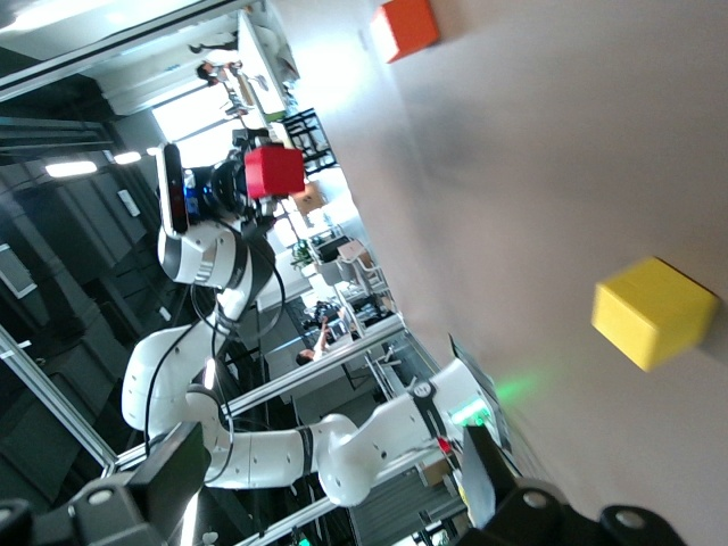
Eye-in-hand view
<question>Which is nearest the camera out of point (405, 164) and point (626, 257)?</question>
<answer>point (626, 257)</answer>
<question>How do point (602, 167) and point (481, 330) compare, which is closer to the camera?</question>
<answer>point (602, 167)</answer>
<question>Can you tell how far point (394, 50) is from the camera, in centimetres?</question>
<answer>approximately 46.3 cm</answer>
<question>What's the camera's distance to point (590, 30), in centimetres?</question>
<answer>approximately 27.7 cm</answer>
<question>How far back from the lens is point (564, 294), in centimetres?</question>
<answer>approximately 45.0 cm</answer>
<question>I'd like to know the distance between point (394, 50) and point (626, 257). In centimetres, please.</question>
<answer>approximately 30.8 cm</answer>
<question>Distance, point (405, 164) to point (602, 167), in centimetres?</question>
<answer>approximately 46.5 cm</answer>
